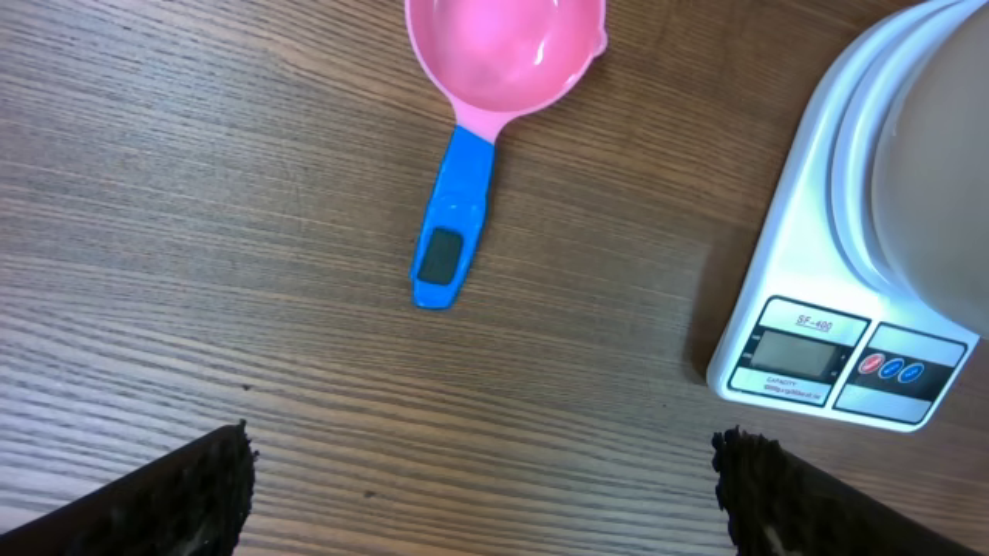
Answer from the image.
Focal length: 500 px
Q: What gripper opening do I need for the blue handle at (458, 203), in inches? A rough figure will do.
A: about 1 in
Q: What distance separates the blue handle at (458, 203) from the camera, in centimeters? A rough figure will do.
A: about 21 cm
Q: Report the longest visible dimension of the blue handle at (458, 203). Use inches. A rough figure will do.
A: about 3 in
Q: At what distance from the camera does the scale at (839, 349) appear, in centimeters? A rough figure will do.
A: about 27 cm
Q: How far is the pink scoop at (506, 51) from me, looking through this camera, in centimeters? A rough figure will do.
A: about 22 cm
